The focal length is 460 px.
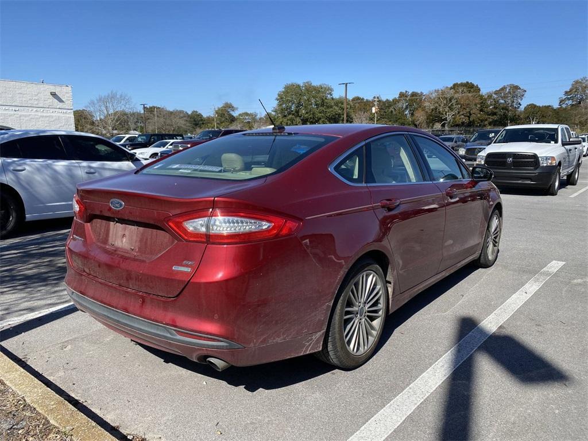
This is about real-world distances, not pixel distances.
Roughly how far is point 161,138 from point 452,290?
27.9 m

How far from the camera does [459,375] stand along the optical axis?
3176mm

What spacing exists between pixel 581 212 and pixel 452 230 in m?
7.27

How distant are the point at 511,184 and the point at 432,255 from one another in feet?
32.4

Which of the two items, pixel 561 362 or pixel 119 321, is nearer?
pixel 119 321

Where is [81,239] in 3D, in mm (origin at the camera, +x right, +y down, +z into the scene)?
(-1450, 127, 3168)

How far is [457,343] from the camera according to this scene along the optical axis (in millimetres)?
3678

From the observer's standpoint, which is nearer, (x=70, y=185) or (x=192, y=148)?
(x=192, y=148)

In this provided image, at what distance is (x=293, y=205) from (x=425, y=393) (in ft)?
4.86

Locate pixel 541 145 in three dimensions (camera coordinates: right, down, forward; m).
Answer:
(6.85, -2.08, 12.89)

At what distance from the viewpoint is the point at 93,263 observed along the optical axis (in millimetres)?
2979

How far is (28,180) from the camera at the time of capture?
24.2 feet

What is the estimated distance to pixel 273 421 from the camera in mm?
2662

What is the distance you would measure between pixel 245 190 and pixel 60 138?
21.8ft

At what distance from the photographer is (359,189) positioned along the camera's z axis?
3205 millimetres

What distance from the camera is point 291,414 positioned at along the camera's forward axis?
2732mm

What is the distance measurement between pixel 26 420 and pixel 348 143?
266cm

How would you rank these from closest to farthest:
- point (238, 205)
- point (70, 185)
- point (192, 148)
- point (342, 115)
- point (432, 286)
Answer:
1. point (238, 205)
2. point (192, 148)
3. point (432, 286)
4. point (70, 185)
5. point (342, 115)

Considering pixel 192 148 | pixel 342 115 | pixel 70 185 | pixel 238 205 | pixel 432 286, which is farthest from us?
pixel 342 115

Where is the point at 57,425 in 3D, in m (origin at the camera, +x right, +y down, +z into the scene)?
(-1.28, 1.11, 2.52)

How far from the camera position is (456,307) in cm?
442

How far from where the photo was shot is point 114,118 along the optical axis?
2411 inches
